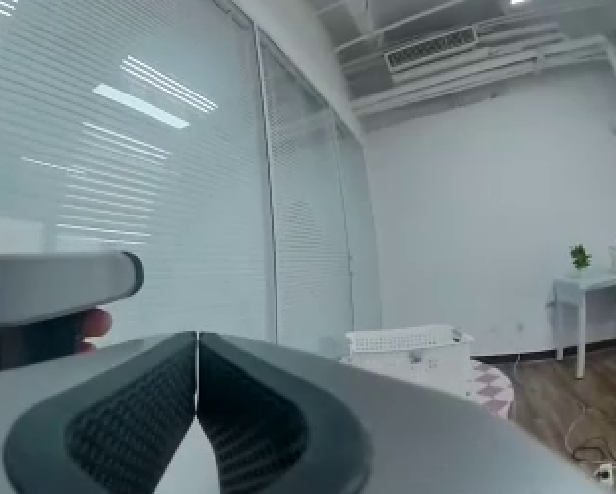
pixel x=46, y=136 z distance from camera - 0.4 m
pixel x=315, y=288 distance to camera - 1.6 m
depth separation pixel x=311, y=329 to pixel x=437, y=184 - 1.6 m
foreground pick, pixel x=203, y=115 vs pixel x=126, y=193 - pixel x=126, y=193
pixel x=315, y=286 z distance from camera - 1.6 m
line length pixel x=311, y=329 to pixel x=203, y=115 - 1.1 m
